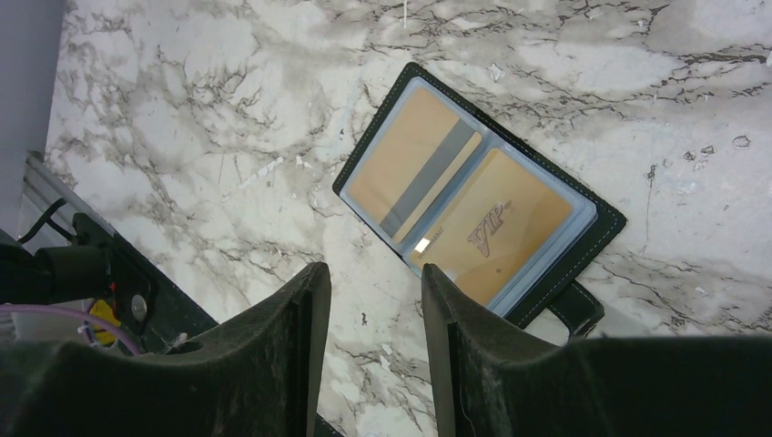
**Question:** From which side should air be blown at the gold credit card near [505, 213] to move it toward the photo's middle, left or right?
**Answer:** right

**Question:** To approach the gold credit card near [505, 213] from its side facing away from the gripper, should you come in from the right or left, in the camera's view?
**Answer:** right

